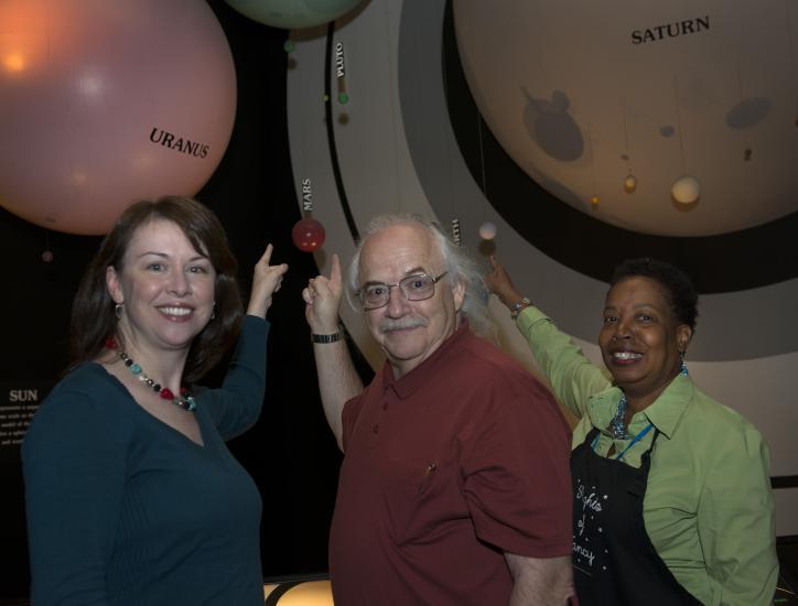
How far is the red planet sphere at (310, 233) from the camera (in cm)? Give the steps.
Edge pixels: (308, 217), (308, 252)
Real size ≈ 12.0 cm
Size in the image = 252 − 217 = 35 px
Focal length ≈ 720 px
Distance from the camera = focal length × real size ÷ size in the image = 720 × 12.0 ÷ 35 = 246.9 cm
